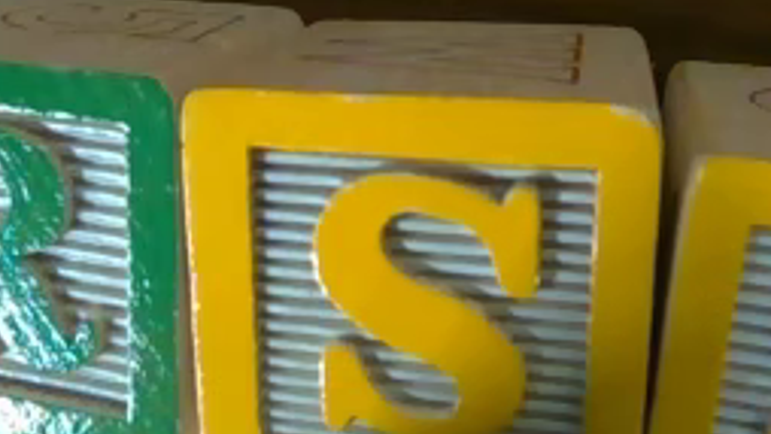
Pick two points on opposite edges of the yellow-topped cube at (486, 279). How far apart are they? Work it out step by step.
Physical span ≈ 3.0 cm
Edges: (194, 264), (651, 288)
Apparent span = √((651 − 194)² + (288 − 264)²) = 458 px
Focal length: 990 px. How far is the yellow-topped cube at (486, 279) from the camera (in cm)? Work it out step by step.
Distance from the camera = focal length × physical span / apparent span = 990 × 3.0 / 458 = 6.5 cm
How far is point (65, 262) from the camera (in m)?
0.071
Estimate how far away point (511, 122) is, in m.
0.059
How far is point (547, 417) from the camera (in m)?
0.063
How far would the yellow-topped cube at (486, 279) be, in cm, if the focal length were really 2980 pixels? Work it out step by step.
Distance from the camera = focal length × physical span / apparent span = 2980 × 3.0 / 458 = 19.5 cm
